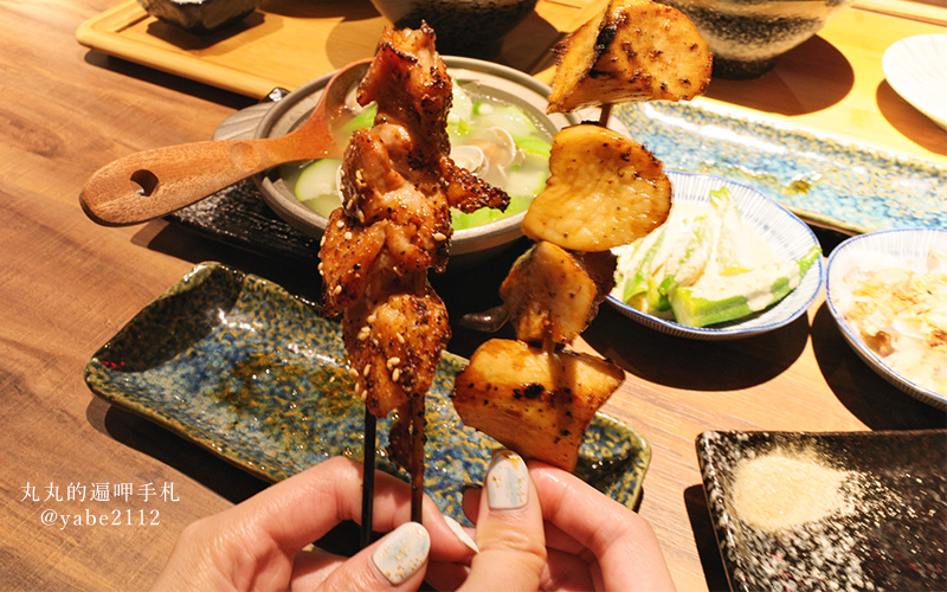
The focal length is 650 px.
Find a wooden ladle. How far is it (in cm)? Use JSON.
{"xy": [207, 165], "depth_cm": 27.1}
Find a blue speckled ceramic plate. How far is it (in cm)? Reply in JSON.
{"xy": [298, 391], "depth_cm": 26.7}
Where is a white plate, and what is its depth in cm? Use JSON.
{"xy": [772, 232], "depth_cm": 31.7}
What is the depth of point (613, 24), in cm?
16.0
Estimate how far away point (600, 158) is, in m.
0.164
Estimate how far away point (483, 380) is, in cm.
17.7
